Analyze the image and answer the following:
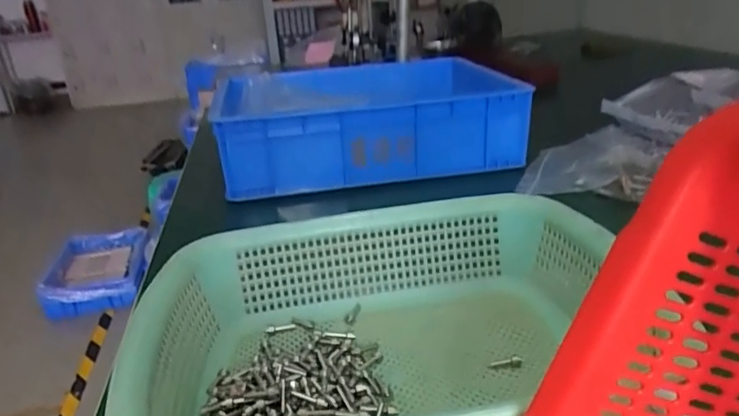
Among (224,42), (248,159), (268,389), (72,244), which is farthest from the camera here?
(224,42)

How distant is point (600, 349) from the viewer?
20.0cm

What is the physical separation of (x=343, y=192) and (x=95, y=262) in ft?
4.62

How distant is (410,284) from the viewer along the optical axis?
0.45 metres

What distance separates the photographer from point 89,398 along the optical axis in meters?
1.38

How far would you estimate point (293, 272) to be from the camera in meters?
0.43

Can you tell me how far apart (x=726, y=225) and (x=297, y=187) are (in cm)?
51.9

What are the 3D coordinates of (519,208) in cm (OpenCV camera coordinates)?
(11.6, 0.0, 42.2)

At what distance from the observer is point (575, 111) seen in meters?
1.15

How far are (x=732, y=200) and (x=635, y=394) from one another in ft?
0.26

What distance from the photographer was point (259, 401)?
324 millimetres

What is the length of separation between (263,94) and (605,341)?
62.0 centimetres

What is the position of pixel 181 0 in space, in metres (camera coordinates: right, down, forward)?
(-0.828, -0.915, 2.406)

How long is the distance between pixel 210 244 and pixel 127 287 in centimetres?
133.7

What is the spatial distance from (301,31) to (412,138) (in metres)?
1.85

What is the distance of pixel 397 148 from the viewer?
26.68 inches

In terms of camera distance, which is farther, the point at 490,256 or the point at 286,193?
the point at 286,193

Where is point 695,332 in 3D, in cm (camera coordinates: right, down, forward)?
(11.7, 4.5, 19.6)

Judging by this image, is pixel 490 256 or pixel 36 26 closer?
pixel 490 256

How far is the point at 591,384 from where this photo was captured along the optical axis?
0.20 m

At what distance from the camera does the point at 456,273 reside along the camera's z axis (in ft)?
1.47

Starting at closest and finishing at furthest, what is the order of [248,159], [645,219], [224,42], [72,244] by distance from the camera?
[645,219]
[248,159]
[72,244]
[224,42]

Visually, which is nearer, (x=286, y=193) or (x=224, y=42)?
(x=286, y=193)
